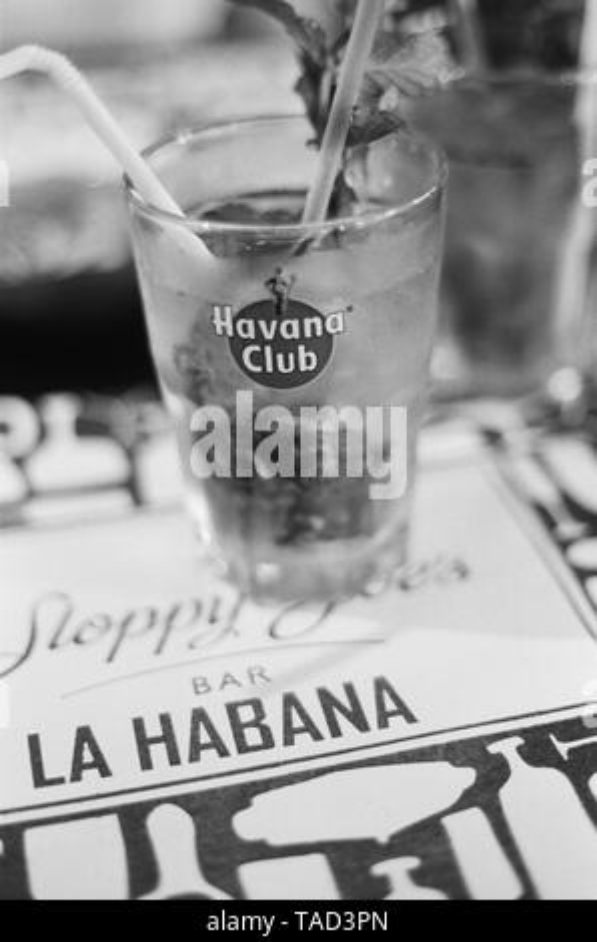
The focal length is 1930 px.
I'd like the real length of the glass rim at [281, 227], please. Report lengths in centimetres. 8.7
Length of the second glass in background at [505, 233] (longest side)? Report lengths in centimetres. 11.0
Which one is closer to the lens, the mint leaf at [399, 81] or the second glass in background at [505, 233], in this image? mint leaf
